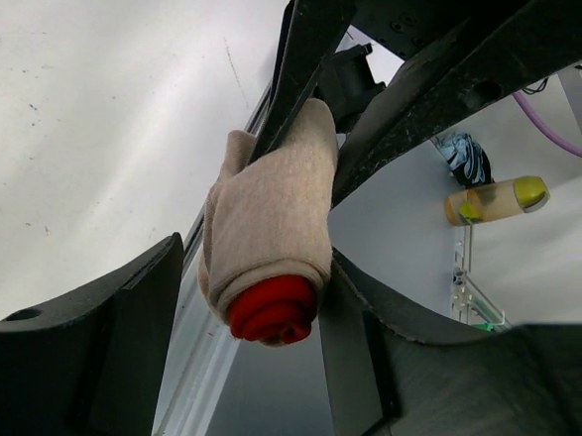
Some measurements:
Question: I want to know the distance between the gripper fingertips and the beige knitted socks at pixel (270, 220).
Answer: Close to 4.2cm.

